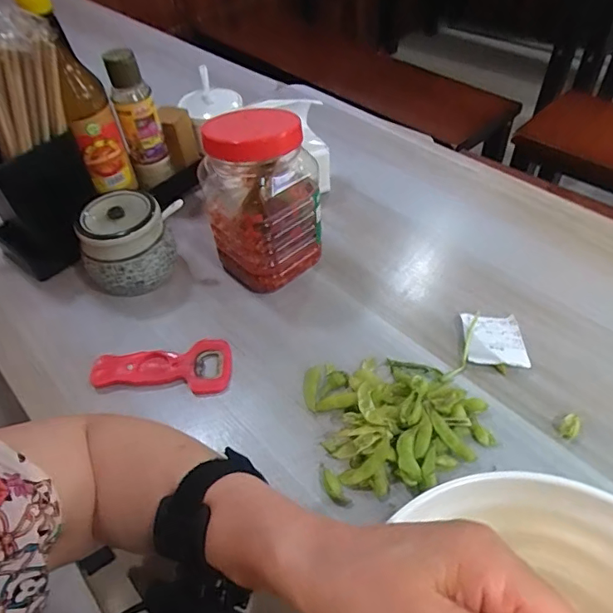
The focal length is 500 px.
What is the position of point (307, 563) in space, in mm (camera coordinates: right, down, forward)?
(1, 106, 205)

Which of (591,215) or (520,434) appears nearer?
(520,434)

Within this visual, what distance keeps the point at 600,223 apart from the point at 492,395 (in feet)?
0.938

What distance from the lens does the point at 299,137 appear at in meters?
0.446

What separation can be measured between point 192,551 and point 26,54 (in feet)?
1.375

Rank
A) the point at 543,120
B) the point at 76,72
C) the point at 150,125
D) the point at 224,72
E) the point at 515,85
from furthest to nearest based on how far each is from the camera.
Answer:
1. the point at 515,85
2. the point at 543,120
3. the point at 224,72
4. the point at 150,125
5. the point at 76,72

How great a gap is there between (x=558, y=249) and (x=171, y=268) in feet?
1.417

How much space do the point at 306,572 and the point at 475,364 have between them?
0.298 m

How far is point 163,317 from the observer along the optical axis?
510 millimetres

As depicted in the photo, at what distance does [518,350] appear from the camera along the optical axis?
457mm

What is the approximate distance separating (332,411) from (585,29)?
162.3 cm

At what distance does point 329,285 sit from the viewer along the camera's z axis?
1.771 ft

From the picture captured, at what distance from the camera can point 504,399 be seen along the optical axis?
1.419 feet

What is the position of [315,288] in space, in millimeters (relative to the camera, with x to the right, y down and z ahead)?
(9, -19, 535)

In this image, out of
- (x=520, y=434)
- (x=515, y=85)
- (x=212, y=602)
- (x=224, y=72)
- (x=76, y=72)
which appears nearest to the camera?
(x=212, y=602)

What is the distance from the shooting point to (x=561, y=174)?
121.7 cm

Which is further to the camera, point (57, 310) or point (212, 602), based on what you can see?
point (57, 310)

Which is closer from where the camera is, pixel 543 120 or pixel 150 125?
pixel 150 125

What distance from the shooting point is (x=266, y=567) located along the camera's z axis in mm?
213

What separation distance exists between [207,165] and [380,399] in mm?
266

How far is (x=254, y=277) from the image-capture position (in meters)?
0.513

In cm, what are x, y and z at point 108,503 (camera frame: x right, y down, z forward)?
(-11.7, 11.7, 29.5)

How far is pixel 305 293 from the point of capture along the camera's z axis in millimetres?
530
